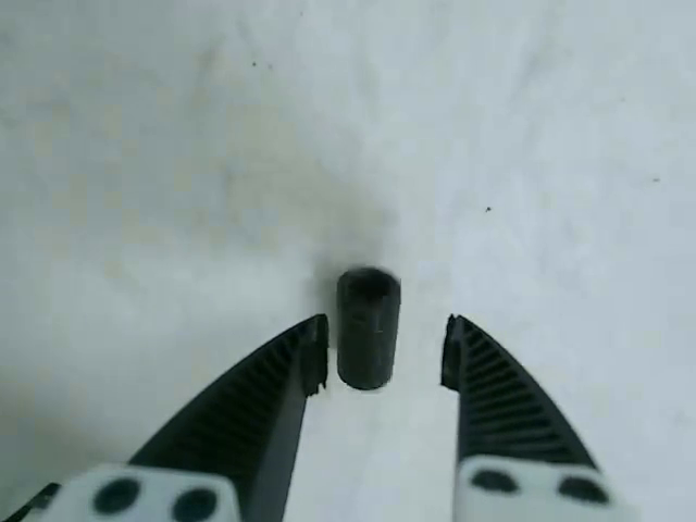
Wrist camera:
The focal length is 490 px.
Is the short black cylindrical sleeve located at (368, 317) nearer than 7 inches to the camera or not? Reply YES or NO.
Answer:
YES
depth from camera for the point at (121, 360)
Answer:
6.6 inches
How much distance separates the camera from the point at (249, 442)?
Answer:
3.5 inches
Let me know the depth of the point at (160, 122).
Answer:
5.5 inches
Measure how far the short black cylindrical sleeve located at (368, 317) and the point at (243, 216) are from each other.
Answer:
1.9 inches
